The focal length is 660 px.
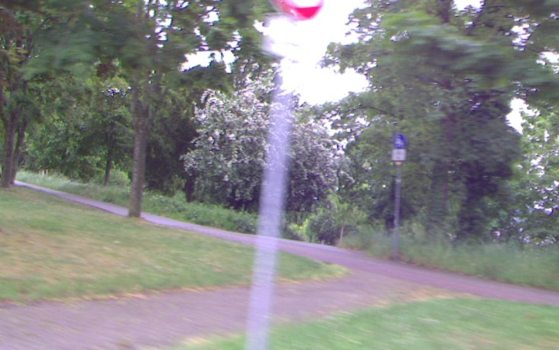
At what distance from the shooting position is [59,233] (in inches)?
500

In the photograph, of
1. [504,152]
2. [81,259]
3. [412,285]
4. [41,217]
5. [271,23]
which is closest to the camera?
[271,23]

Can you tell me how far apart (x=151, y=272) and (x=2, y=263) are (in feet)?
6.29

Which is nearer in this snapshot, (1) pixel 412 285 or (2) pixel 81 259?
(2) pixel 81 259

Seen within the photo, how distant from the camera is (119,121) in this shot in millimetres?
42910

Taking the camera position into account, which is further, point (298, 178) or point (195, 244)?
point (298, 178)

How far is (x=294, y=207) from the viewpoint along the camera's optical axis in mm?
30193

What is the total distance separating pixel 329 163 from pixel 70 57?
21718 millimetres

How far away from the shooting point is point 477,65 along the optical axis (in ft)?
22.1

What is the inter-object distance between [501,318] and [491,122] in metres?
9.87

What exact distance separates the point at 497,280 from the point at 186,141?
68.7ft

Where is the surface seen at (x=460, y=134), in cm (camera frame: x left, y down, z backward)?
(-494, -107, -1754)

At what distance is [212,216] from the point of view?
25.5 metres

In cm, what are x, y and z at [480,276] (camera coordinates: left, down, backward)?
(-483, 234, -1531)

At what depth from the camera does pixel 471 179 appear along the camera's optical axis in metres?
19.3

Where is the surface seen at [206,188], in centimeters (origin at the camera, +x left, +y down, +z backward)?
(310, 59, -3030)

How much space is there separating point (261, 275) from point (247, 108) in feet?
68.4

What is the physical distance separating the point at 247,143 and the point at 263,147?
8.77 feet

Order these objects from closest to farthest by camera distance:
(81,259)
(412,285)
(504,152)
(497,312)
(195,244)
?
(497,312), (81,259), (412,285), (195,244), (504,152)

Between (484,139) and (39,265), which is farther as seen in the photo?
(484,139)

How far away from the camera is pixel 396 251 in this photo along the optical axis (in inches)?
679

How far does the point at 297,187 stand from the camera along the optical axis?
3008cm

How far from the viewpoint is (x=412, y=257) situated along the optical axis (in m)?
17.1
